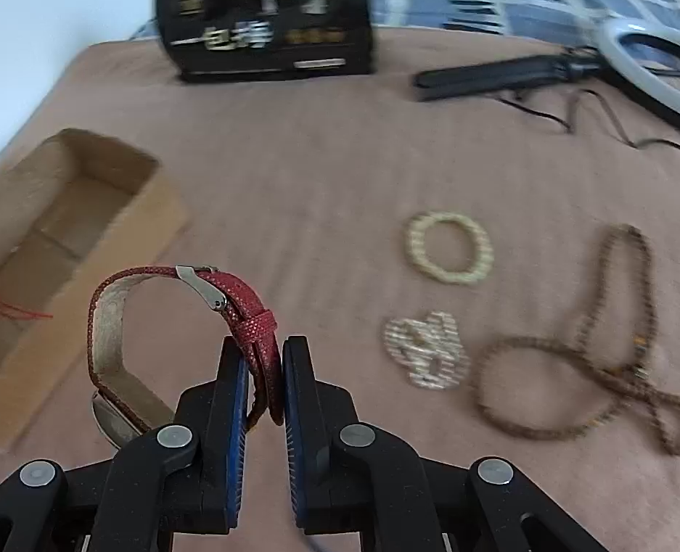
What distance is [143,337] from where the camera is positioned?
29.4 centimetres

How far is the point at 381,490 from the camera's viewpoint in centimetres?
6.5

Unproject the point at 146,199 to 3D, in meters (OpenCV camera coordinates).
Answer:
(-0.134, -0.052, 0.289)

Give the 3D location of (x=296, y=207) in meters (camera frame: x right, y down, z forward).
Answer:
(-0.034, -0.053, 0.345)

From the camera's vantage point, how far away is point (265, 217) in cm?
34.3

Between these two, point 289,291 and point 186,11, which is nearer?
point 289,291

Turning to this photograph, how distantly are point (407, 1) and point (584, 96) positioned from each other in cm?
32.4

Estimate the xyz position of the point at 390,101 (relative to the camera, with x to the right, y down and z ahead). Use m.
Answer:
(0.052, -0.166, 0.408)

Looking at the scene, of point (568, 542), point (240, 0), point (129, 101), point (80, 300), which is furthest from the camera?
point (129, 101)

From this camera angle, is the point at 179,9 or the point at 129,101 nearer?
the point at 179,9

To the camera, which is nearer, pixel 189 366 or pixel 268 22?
pixel 189 366

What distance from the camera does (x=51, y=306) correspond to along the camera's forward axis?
240 mm

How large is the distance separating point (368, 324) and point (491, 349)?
3.16 inches

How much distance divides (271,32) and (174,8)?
11.4 centimetres

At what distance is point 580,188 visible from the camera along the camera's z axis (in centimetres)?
32.5

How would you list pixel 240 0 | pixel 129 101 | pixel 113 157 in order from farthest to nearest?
pixel 129 101
pixel 240 0
pixel 113 157

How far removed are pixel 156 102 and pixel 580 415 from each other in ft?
1.674

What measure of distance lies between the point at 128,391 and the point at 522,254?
0.267 m

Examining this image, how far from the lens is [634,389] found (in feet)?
0.736

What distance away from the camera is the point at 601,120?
36.6cm

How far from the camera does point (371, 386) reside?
262mm

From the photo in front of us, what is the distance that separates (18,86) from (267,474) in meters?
0.601

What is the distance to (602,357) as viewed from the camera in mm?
249
